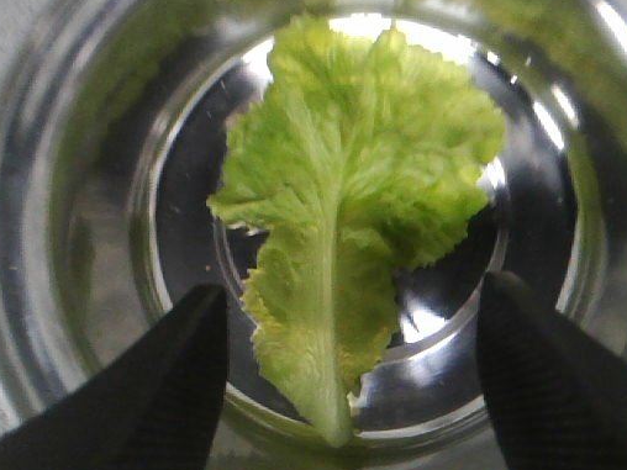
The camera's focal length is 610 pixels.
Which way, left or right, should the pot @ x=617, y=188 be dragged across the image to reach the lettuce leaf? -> left
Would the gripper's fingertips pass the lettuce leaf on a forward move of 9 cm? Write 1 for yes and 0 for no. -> 0
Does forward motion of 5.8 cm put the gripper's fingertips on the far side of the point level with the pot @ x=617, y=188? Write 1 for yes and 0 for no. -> 0
